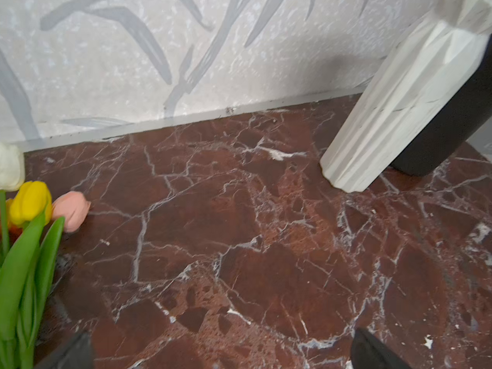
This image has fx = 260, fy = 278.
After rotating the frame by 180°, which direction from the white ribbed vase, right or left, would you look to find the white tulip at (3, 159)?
Right.
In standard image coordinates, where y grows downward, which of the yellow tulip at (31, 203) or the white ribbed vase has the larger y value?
The yellow tulip.
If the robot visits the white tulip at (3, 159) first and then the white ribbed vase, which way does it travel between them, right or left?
Right.
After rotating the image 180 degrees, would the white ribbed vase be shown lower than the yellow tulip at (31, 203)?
Yes.
